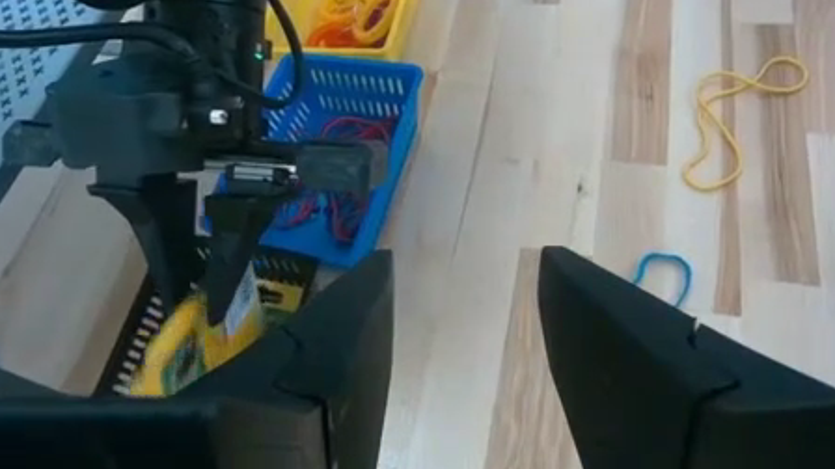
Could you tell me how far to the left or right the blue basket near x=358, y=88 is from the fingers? Left 5.6 centimeters
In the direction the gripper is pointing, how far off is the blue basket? Approximately 35.1 centimeters
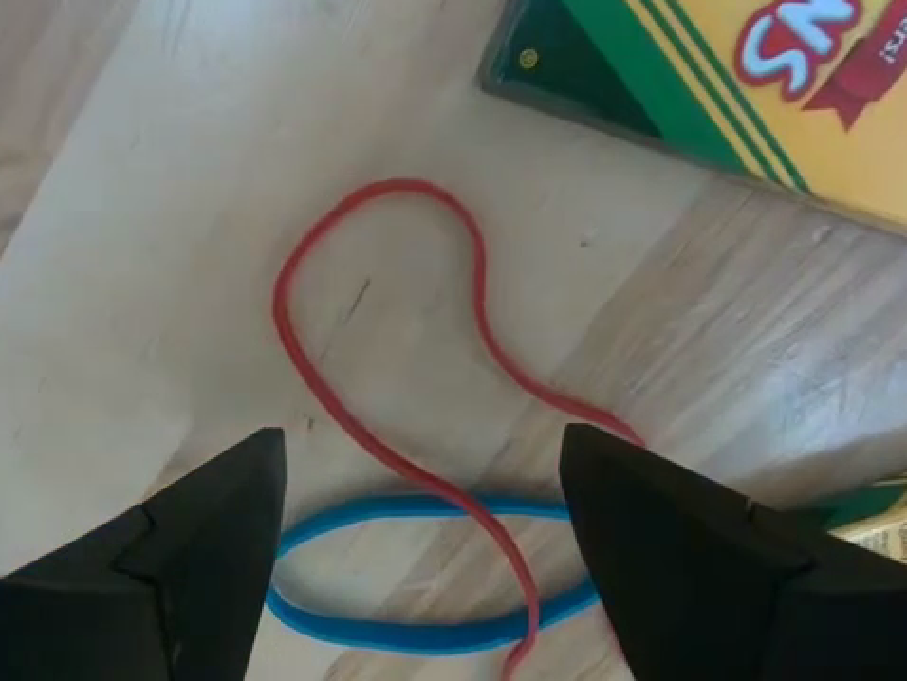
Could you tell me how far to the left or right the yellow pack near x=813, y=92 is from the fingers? Right 5.1 centimeters
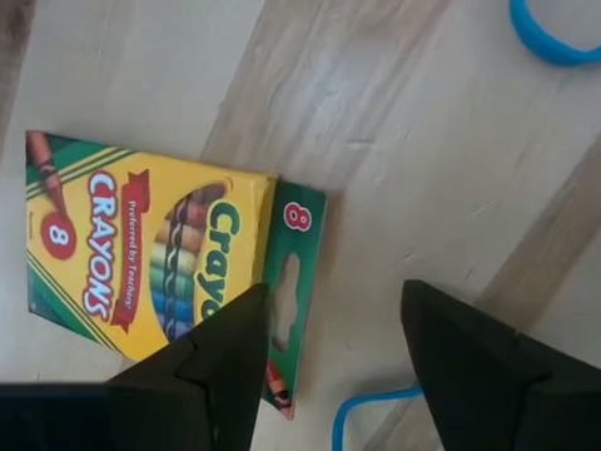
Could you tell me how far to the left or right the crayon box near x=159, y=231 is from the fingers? Left 5.4 centimeters
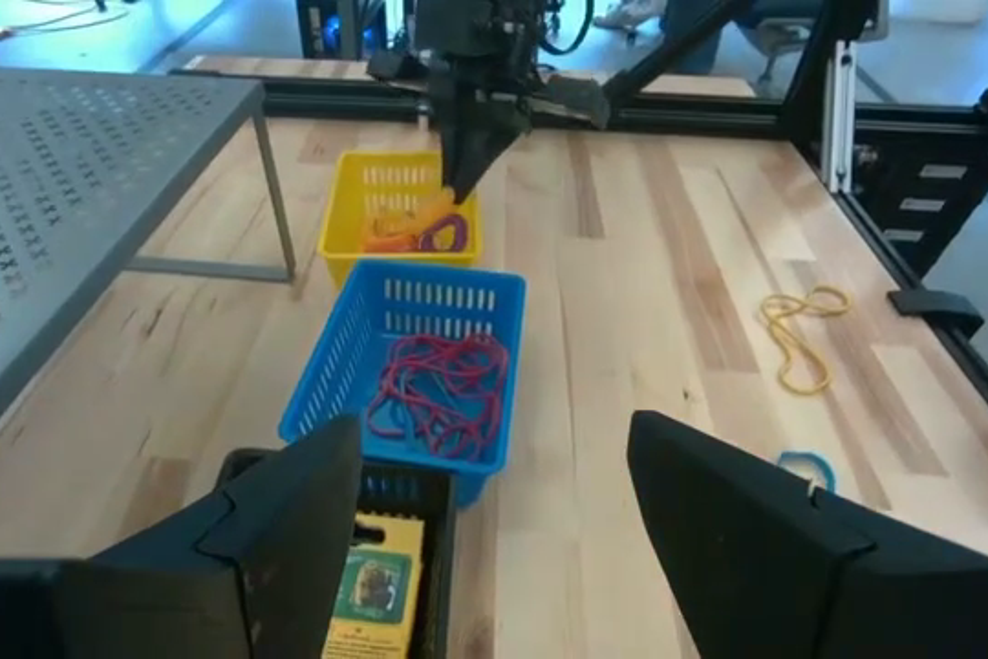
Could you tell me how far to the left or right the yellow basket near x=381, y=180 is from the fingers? Left 7.0 centimeters
